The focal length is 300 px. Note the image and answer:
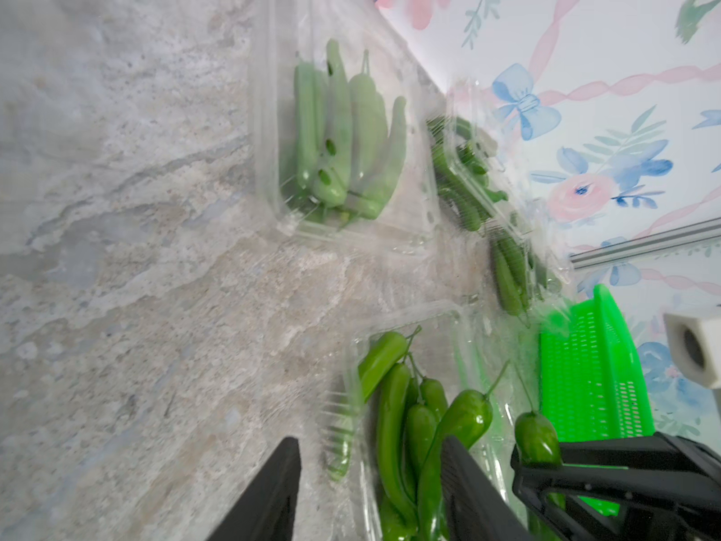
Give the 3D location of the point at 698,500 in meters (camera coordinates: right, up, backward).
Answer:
(0.140, -0.089, -0.117)

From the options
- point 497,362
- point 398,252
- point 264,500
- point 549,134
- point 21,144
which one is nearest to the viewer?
point 264,500

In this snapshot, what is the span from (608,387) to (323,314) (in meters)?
0.382

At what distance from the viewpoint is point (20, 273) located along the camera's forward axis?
12.6cm

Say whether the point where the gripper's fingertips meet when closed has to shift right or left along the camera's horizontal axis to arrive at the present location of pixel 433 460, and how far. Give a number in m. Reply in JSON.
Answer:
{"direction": "right", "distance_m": 0.040}

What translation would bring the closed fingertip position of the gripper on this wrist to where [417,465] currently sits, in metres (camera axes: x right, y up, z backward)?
(0.034, -0.069, -0.104)

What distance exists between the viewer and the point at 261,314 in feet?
0.611

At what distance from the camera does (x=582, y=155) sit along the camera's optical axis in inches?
21.37

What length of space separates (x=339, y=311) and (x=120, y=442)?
0.133 meters

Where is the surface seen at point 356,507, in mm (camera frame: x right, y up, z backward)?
(-2, -147, -198)

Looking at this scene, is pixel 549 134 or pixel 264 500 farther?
pixel 549 134

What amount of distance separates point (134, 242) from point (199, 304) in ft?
0.134

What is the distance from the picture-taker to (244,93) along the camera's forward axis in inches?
8.46

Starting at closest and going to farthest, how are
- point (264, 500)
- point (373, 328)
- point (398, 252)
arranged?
point (264, 500), point (373, 328), point (398, 252)

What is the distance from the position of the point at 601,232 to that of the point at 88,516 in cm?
92.4

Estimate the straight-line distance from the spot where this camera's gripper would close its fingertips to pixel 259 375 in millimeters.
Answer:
104

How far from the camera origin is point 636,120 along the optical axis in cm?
47.5

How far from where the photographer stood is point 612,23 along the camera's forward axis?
375mm

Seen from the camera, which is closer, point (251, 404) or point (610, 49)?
point (251, 404)

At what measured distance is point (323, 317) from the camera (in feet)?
0.708

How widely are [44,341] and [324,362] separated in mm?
135

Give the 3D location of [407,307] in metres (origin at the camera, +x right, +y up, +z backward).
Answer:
(0.044, -0.033, -0.280)

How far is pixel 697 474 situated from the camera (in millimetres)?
132

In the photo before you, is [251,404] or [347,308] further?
[347,308]

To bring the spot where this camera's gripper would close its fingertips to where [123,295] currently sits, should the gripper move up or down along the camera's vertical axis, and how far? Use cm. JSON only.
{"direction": "up", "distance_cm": 4.1}

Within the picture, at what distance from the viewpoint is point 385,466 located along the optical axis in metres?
0.199

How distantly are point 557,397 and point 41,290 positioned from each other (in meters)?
0.525
